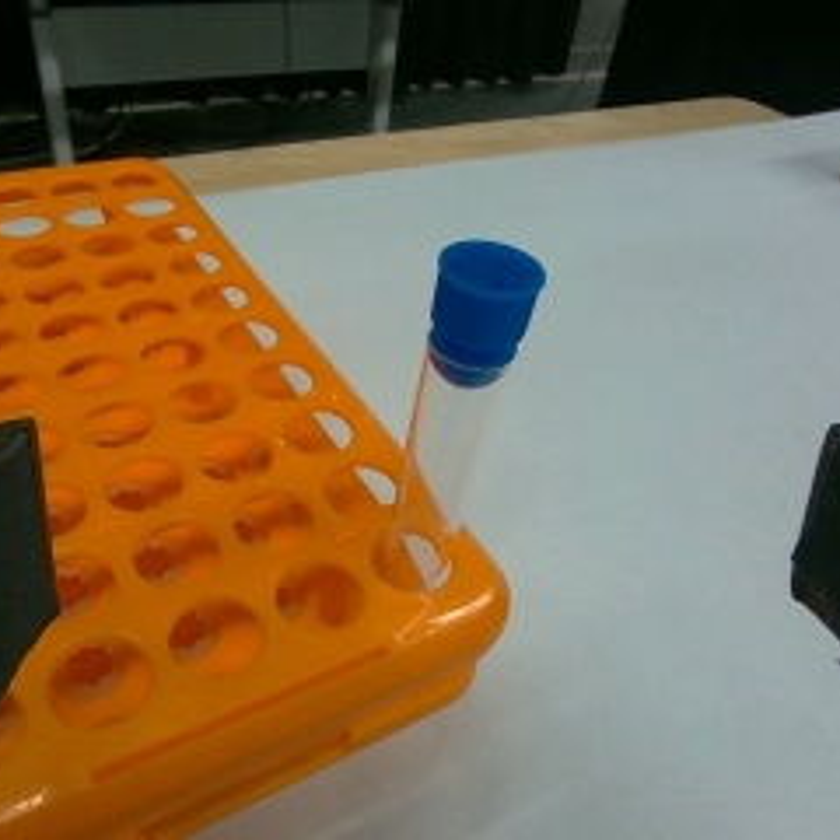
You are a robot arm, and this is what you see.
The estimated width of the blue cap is 0.6 inches.
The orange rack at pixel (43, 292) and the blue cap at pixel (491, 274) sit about 6.7 inches from each other.
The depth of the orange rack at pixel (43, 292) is 9.4 inches.
